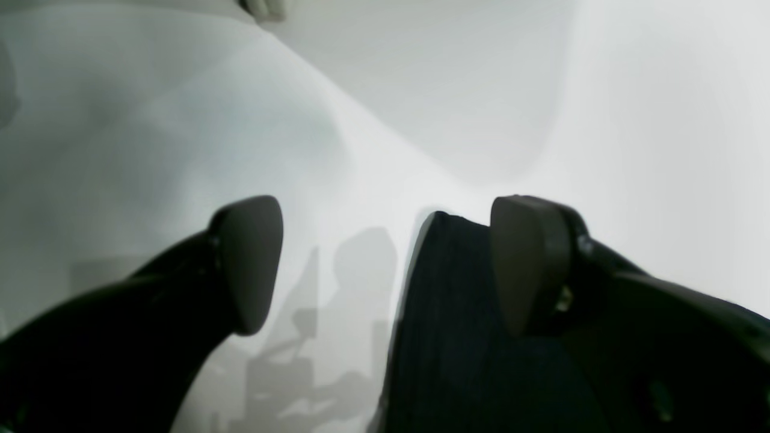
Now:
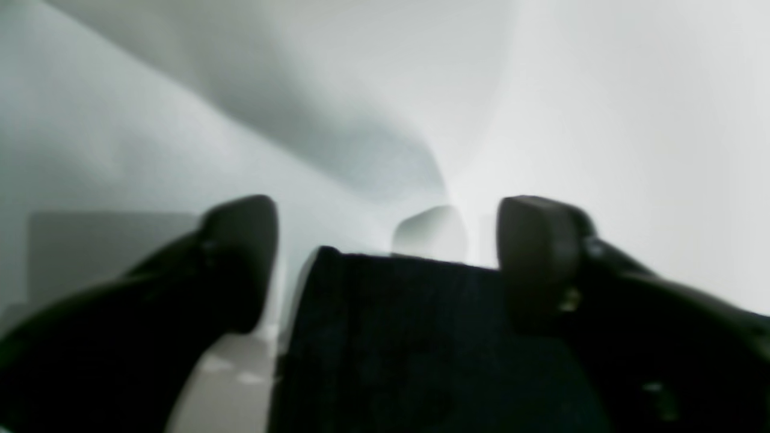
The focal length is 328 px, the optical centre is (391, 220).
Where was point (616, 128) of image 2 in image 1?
[626, 170]
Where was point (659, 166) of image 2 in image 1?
[659, 198]
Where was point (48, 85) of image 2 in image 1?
[308, 120]
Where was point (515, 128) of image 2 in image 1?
[557, 164]
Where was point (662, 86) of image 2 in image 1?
[658, 146]
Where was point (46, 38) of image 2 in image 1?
[311, 98]
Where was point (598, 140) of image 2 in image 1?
[613, 177]
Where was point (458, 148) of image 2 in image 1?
[521, 173]
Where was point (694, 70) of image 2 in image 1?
[682, 137]
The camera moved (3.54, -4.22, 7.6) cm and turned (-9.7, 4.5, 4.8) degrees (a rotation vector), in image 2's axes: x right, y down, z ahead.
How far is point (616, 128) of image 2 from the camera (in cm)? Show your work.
Match in image 1: (626, 170)
Lens distortion: small
Corrected for the turn = (626, 170) rotated by (9.7, -4.5, -4.8) degrees = (591, 97)
Shift in y = 97 - 128 = -31 px
Pixels from centre = 97 - 220 = -123 px
Depth = (focal length * move down - pixels from centre * move ahead) / shift = (328 * (-4.22) - (-123) * 7.6) / (-31) = (-1384.16 - (-934.8)) / (-31) = -449.36 / (-31) = 14.5 cm
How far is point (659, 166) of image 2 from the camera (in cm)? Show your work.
Match in image 1: (659, 198)
Lens distortion: small
Corrected for the turn = (659, 198) rotated by (9.7, -4.5, -4.8) degrees = (621, 123)
Shift in y = 123 - 166 = -43 px
Pixels from centre = 123 - 220 = -97 px
Depth = (focal length * move down - pixels from centre * move ahead) / shift = (328 * (-4.22) - (-97) * 7.6) / (-43) = (-1384.16 - (-737.2)) / (-43) = -646.96 / (-43) = 15.0 cm
